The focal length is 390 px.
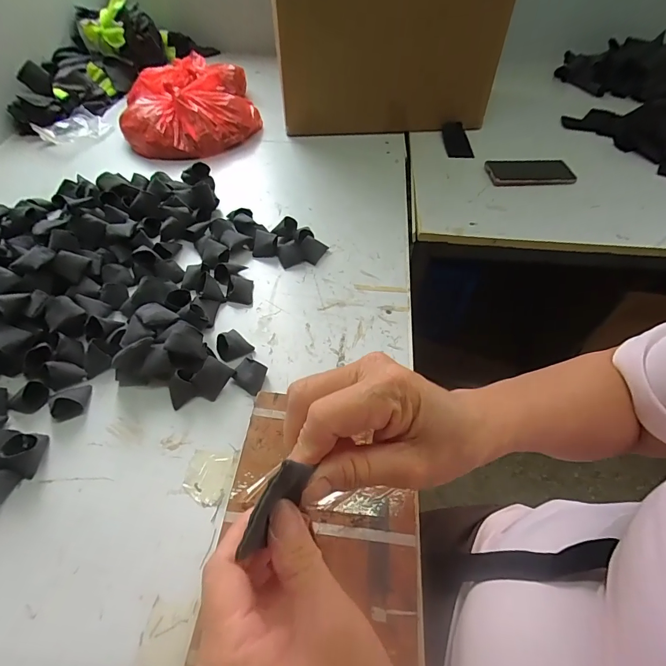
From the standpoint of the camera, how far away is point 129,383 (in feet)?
1.518

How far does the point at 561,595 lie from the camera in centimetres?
28.5

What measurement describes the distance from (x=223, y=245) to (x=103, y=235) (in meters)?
0.184

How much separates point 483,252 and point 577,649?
22.11 inches

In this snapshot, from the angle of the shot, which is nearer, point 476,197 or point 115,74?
point 476,197

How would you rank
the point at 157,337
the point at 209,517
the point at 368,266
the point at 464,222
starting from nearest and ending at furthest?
the point at 209,517
the point at 157,337
the point at 368,266
the point at 464,222

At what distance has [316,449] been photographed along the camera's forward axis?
0.176 metres

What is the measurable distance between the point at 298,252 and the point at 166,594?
1.469 ft

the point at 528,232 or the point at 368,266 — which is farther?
the point at 528,232

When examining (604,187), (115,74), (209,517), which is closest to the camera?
(209,517)

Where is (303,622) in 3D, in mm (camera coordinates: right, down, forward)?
(-11, 109, 145)

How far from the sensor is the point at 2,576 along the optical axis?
1.130 feet

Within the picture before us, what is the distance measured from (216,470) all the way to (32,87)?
3.201 feet

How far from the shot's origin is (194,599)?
1.091ft

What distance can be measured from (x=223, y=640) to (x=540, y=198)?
0.832 metres

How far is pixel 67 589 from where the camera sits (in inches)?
13.28

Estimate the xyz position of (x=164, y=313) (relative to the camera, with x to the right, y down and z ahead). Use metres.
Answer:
(-0.213, -0.024, 0.490)

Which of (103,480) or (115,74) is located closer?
(103,480)

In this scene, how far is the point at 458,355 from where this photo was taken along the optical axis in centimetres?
123.0

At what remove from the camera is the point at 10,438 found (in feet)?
1.299

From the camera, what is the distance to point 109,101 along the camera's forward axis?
3.122 feet

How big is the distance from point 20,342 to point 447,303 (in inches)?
36.82

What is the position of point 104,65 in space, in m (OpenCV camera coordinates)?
(-0.564, -0.659, 0.951)
